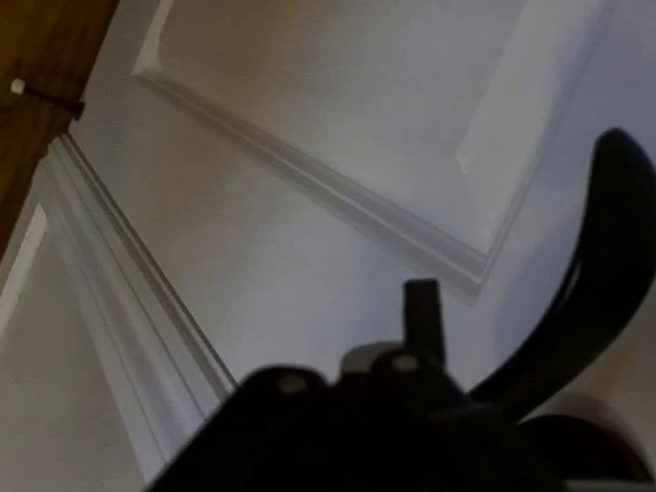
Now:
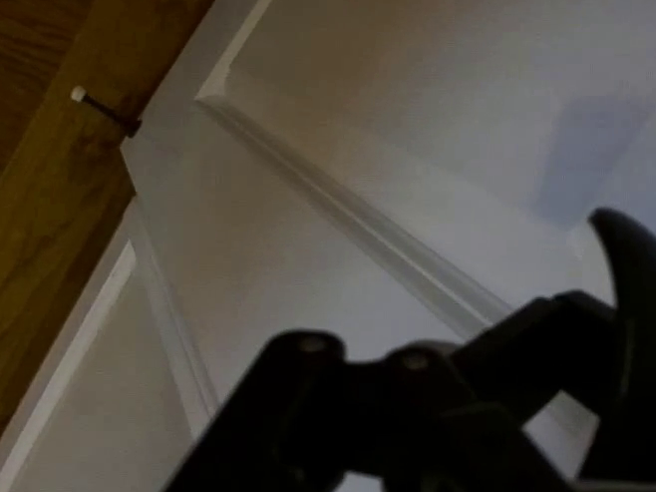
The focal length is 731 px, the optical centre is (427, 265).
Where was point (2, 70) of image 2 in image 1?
out of view
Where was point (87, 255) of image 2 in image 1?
[1, 224]
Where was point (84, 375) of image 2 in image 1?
[10, 338]
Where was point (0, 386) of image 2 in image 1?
out of view
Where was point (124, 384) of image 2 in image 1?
[46, 338]
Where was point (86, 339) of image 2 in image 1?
[9, 304]
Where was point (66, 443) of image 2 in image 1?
[0, 403]
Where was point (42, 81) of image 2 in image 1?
out of view
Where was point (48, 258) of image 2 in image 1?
out of view
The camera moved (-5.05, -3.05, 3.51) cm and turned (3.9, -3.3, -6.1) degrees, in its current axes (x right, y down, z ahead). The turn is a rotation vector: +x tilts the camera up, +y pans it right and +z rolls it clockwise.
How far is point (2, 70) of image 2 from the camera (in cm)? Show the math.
Match in image 1: out of view, so can't triangulate
Depth by eye: about 82.1 cm
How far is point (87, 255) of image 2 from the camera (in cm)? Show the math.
Match in image 1: (1, 224)
Lens distortion: small
Without the rotation = (1, 224) rotated by (-3.9, 3.3, 6.1) degrees = (61, 233)
Parallax in x = 61 - 87 = -26 px
Pixels from centre = 61 - 427 = -366 px
Depth = (focal length * move right - pixels from centre * move ahead) / parallax = (731 * (-5.05) - (-366) * 3.51) / (-26) = (-3691.55 - (-1284.66)) / (-26) = -2406.89 / (-26) = 92.6 cm
